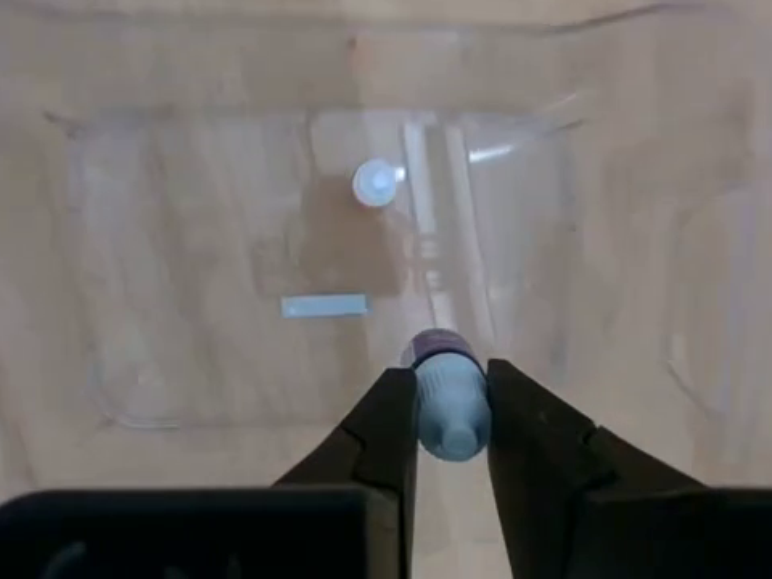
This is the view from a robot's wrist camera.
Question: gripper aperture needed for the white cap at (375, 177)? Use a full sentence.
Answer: The real width of the white cap at (375, 177) is roughly 1.9 centimetres.

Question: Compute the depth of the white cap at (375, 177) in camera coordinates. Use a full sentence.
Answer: The white cap at (375, 177) is at a depth of 22.9 centimetres.

